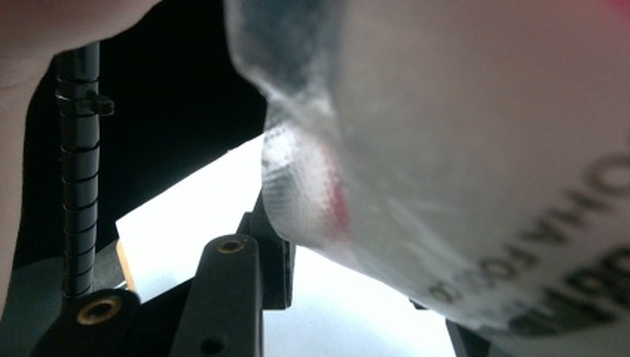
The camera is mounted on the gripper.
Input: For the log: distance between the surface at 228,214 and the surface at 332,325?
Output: approximately 0.160 m
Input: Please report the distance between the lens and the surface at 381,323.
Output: approximately 0.221 m
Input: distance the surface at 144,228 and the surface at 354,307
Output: approximately 0.248 m
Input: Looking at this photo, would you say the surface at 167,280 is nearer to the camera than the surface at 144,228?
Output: yes
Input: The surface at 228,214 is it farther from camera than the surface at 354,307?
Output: yes
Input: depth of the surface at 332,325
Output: approximately 0.229 m
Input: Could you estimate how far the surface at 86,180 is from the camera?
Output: approximately 0.115 m
